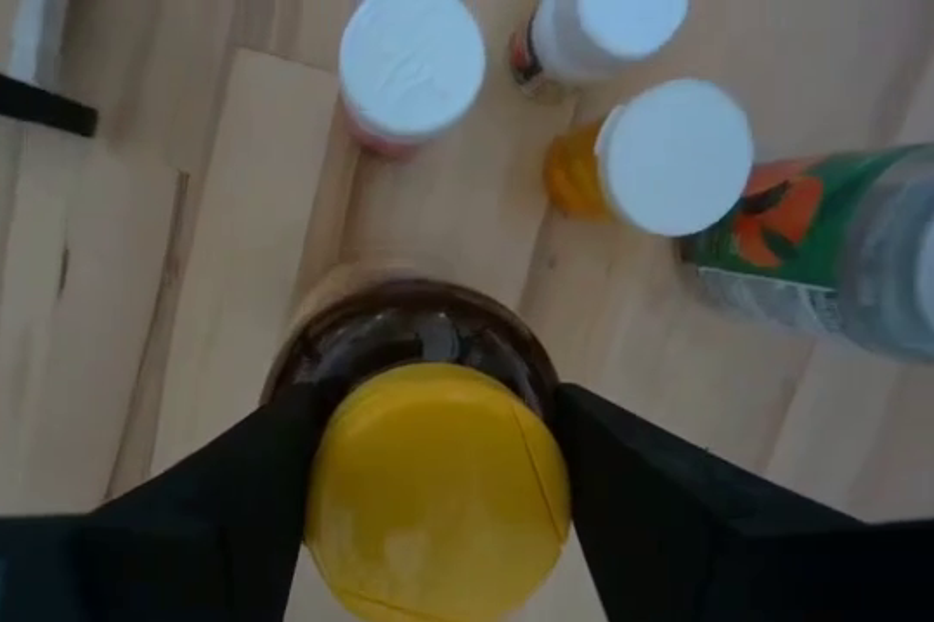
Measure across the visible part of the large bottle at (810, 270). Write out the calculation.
Physical size ≈ 5.7 cm
Edges: (810, 160), (810, 331)
Apparent size = 331 - 160 = 171 px
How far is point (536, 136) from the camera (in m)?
0.23
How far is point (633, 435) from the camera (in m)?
0.08
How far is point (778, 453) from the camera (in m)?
0.27
